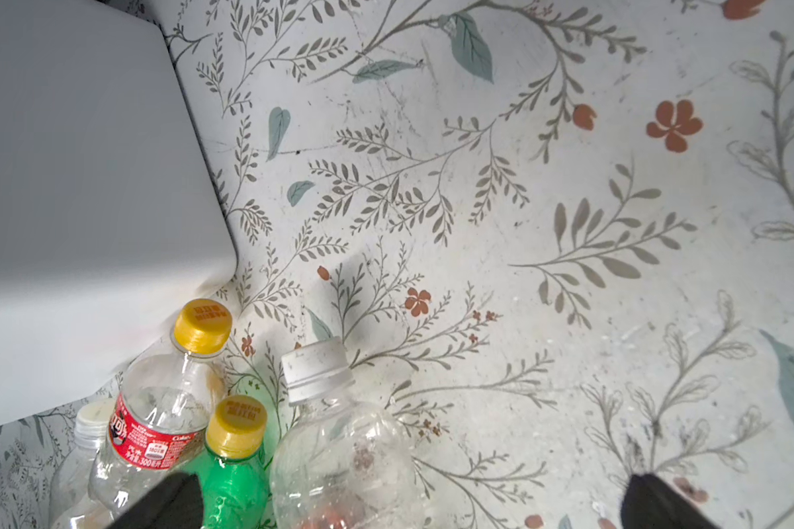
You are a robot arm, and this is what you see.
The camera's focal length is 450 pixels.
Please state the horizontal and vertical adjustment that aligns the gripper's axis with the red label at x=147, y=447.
Left 0.155 metres, then down 0.132 metres.
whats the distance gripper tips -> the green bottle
0.201 metres.
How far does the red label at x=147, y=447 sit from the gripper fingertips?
0.239 metres.
